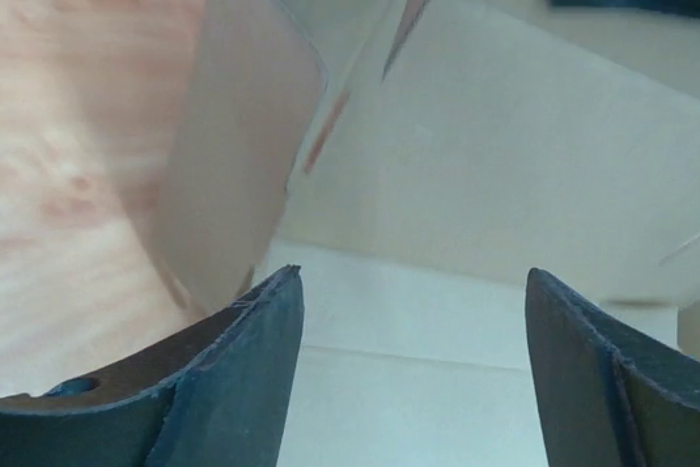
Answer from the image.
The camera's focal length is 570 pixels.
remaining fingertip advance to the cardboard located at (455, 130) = 121 millimetres.
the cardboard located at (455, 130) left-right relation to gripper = Right.
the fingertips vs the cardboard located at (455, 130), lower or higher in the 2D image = Lower.
